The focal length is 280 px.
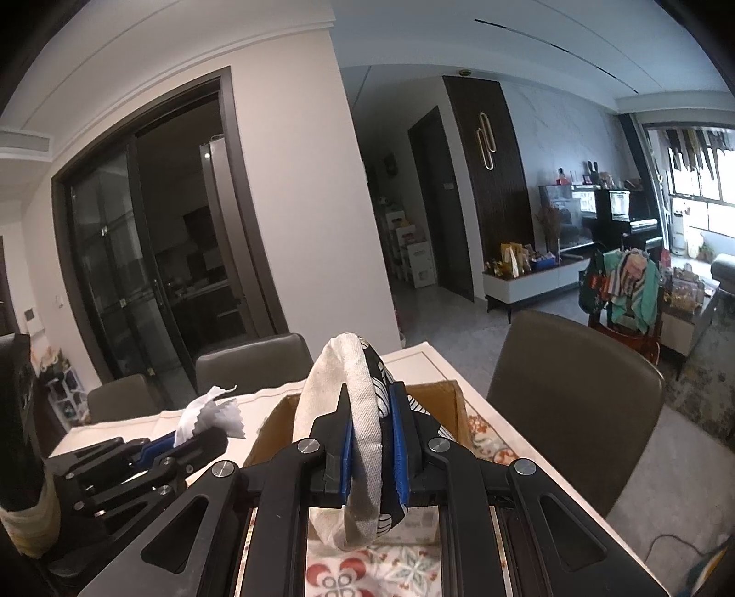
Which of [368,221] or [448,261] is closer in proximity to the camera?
[368,221]

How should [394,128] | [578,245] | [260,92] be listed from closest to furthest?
[260,92], [578,245], [394,128]

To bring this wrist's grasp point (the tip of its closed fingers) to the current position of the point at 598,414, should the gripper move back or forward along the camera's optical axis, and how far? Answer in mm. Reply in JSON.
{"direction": "forward", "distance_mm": 165}

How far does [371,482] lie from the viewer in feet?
0.279

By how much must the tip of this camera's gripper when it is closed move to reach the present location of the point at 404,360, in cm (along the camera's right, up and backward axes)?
(7.9, -7.1, -55.4)

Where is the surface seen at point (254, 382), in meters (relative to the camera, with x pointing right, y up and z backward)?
(-0.313, -0.175, -0.698)

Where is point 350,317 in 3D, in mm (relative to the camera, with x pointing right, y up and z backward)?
(-112, -4, -1521)

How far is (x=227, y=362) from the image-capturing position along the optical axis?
2.302 ft

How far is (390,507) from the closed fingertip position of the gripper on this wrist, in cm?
5.3

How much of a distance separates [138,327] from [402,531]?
6.417 feet

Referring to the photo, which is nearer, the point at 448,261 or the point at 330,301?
the point at 330,301

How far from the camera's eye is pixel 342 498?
0.065 m

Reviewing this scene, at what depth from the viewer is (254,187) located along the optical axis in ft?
3.999

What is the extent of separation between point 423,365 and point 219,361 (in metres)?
0.547

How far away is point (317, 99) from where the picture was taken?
113.0 centimetres

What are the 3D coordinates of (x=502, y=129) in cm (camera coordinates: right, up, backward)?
(122.8, 176.2, -202.6)

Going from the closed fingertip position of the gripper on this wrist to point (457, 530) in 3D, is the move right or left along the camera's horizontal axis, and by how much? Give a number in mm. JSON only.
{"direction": "right", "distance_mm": 18}

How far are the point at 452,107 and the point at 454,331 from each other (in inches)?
79.75

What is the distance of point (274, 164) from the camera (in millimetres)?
1200

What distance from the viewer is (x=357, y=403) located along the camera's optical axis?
99 mm

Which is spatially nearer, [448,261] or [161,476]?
[161,476]

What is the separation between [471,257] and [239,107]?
7.704ft

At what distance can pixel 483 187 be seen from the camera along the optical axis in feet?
7.191

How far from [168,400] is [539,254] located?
326.6cm

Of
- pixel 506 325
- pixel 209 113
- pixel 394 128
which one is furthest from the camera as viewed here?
pixel 394 128

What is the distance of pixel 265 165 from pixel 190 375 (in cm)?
131.8

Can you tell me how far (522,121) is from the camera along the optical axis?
6.724 feet
